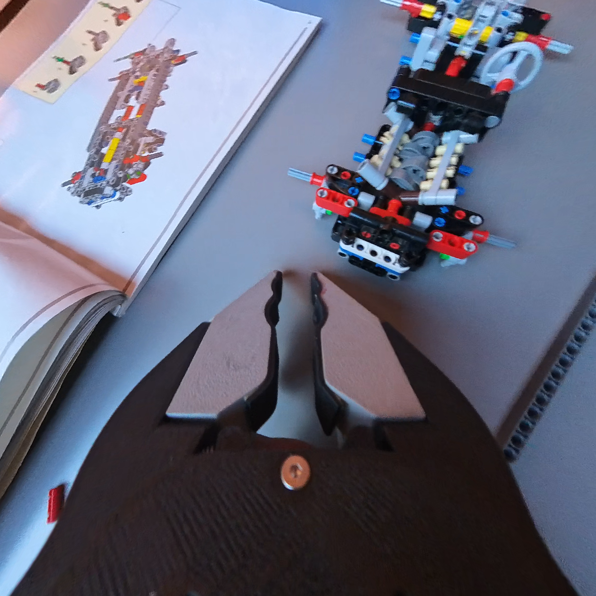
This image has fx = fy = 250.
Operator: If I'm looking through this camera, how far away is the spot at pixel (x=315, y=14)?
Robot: 20.7 cm
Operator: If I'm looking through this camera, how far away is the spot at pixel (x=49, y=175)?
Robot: 17.8 cm
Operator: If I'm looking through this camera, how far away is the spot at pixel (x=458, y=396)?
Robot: 6.8 cm
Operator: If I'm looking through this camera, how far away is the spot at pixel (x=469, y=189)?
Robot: 16.2 cm
